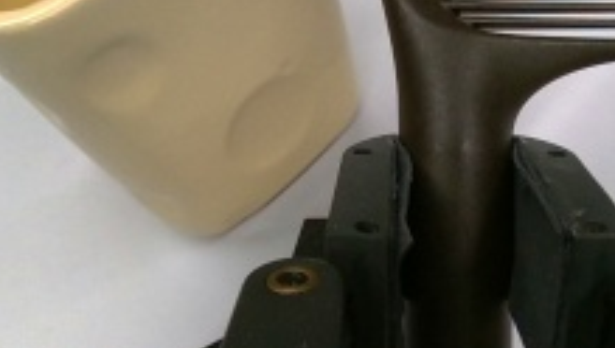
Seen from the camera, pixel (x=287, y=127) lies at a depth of 19 cm.
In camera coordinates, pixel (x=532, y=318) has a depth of 9 cm.
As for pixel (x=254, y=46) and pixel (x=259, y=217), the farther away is pixel (x=259, y=217).
